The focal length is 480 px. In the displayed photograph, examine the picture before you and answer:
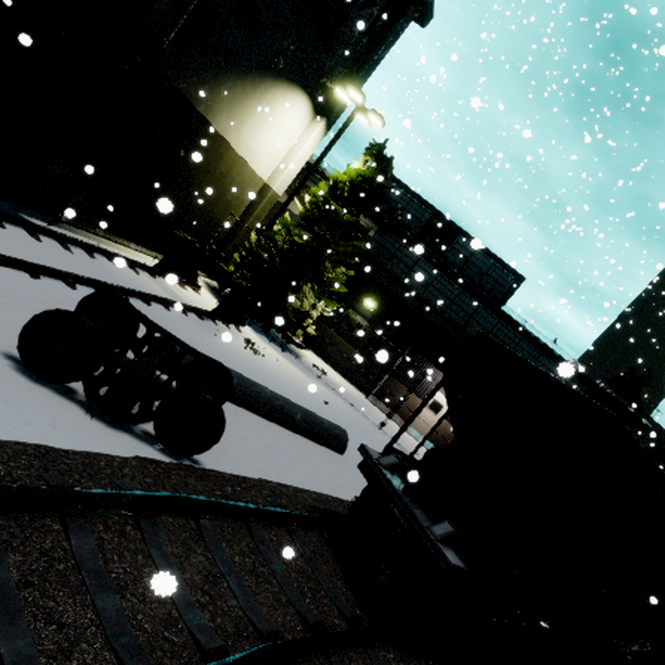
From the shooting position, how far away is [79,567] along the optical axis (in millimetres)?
4291

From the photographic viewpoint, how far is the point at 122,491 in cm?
517

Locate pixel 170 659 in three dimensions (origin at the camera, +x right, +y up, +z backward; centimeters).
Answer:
(-139, -282, -398)

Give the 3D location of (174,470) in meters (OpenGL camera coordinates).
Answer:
(-2.21, -1.98, -6.82)

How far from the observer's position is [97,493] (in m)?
4.91

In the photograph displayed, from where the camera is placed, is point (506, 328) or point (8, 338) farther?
point (506, 328)

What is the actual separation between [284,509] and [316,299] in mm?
15869

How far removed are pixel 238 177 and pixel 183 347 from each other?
43.8 feet

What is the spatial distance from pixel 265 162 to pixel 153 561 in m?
19.4

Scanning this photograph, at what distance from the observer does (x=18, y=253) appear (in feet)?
32.9

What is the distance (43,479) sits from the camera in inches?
196

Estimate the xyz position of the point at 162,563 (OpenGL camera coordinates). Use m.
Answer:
(-1.75, -2.41, -4.94)

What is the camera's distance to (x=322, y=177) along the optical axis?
84.7ft

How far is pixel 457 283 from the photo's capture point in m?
23.9

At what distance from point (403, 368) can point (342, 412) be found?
9.38 metres

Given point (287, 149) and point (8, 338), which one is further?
point (287, 149)

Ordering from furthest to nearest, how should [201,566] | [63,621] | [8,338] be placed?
[8,338] → [201,566] → [63,621]

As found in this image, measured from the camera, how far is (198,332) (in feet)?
46.0

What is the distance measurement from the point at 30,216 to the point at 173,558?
11263mm

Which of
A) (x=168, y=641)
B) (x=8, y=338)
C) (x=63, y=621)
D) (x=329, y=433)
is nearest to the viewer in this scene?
(x=63, y=621)

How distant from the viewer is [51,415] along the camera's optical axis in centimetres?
625

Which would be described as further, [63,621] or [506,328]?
[506,328]

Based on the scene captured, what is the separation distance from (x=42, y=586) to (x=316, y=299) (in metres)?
18.9
